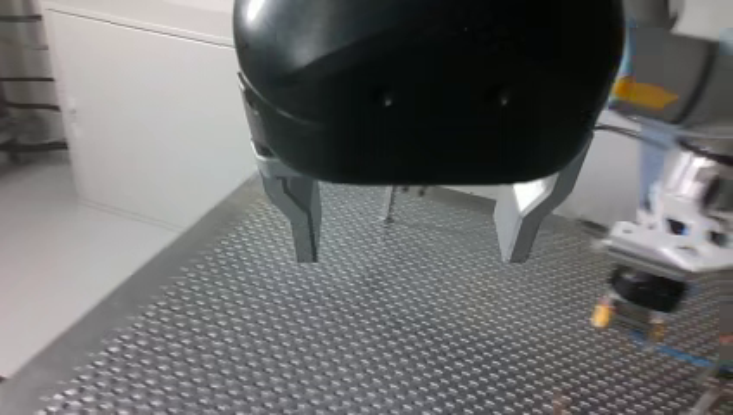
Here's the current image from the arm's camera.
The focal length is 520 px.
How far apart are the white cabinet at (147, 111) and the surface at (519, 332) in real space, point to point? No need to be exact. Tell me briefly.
Around 143 centimetres, point to point.

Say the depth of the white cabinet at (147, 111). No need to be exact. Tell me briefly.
Depth: 166 centimetres.

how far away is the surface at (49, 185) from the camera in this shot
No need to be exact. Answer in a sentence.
The surface at (49, 185) sits about 213 centimetres away.

